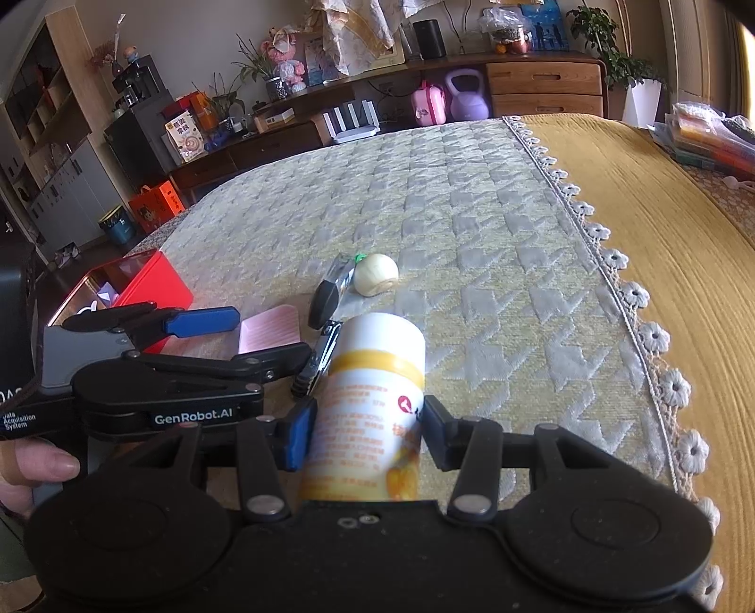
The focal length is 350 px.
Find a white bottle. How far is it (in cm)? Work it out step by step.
Pixel: (373, 387)
Opposite edges: (317, 404), (420, 411)
Span in pixels = √((420 - 317)² + (411 - 404)²) = 103 px
Actual span ≈ 3.8 cm
Distance from the camera = focal length × actual span / span in pixels = 350 × 3.8 / 103 = 12.9 cm
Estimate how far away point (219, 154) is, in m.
1.75
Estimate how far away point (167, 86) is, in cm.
174.9
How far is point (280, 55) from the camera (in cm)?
144.3
